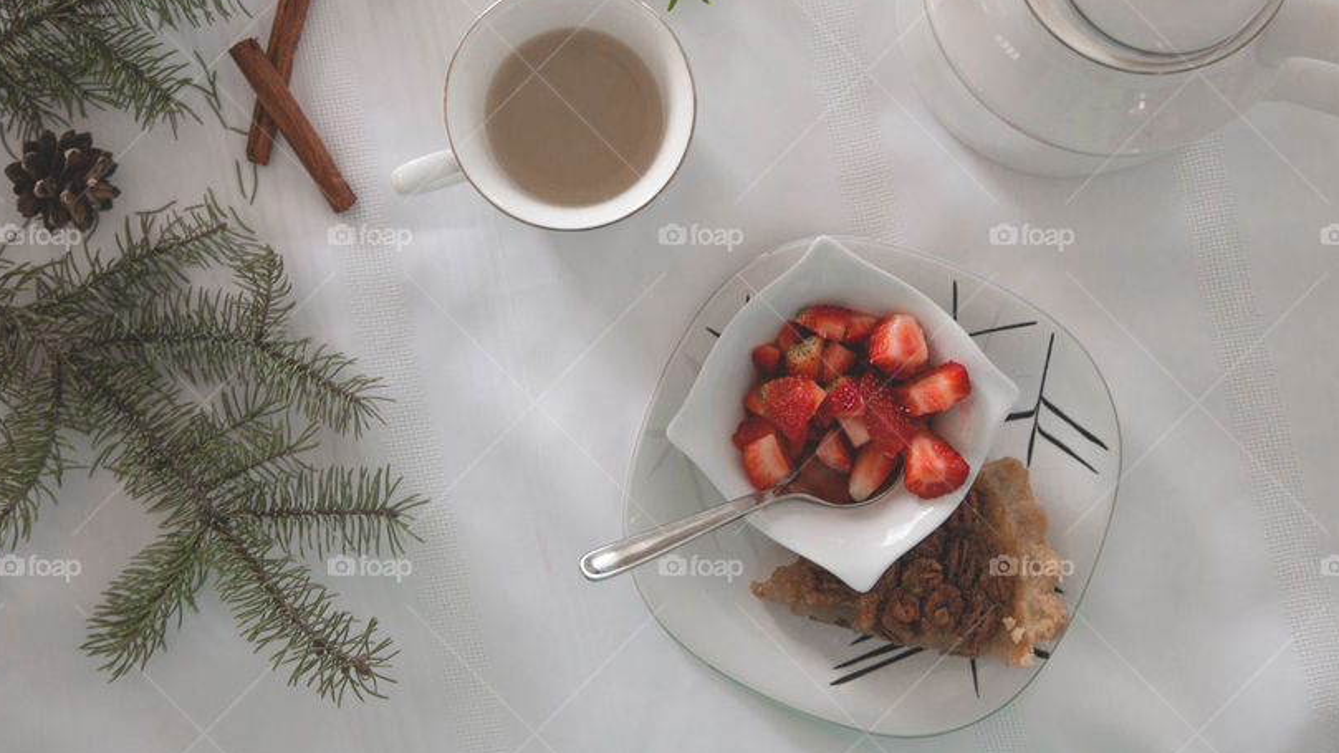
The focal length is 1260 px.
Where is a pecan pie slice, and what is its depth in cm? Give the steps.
Pixel: (950, 578)
Opposite edges: (755, 594), (1060, 558)
Apparent size = √((1060 − 755)² + (594 − 558)²) = 307 px
Real size ≈ 11.5 cm
Depth = focal length × real size / apparent size = 1260 × 11.5 / 307 = 47.2 cm
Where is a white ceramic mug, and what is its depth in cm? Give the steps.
Pixel: (499, 47)
Opposite edges: (393, 186), (671, 33)
Apparent size = √((671 − 393)² + (186 − 33)²) = 317 px
Real size ≈ 11.6 cm
Depth = focal length × real size / apparent size = 1260 × 11.6 / 317 = 46.1 cm
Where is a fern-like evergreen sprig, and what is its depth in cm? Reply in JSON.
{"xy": [158, 427], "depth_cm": 46.7}
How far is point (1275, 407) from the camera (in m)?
0.501
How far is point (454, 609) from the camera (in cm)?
49.9
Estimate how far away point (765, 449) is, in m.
0.460
